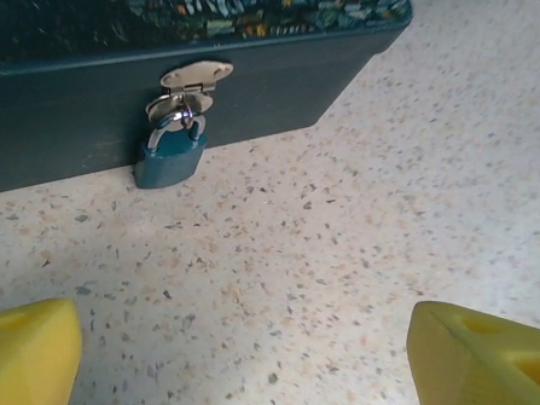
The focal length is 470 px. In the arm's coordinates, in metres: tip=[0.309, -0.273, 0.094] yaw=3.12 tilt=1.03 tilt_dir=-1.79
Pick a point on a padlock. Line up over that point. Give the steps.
Padlock: pixel (170, 154)
Spot straight below the gripper: (170, 366)
Error right in the picture ≈ -0.010 m
Error up in the picture ≈ 0.067 m
Picture right, in the arm's axes = (cos(yaw), sin(yaw)) = (cos(3.12), sin(3.12)) = (-1.000, 0.022)
Picture up, in the arm's axes = (-sin(yaw), cos(yaw)) = (-0.022, -1.000)
Move = error right × picture right + error up × picture up = -0.010 × (-1.000, 0.022) + 0.067 × (-0.022, -1.000) = (0.009, -0.067) m
Goal = tip + move = (0.309, -0.273) + (0.009, -0.067) = (0.318, -0.340) m
Distance to move = √(0.009² + (-0.067)²) = 0.068 m
Already lined up (within 0.02 m)? 0.068 ≥ 0.02, so no
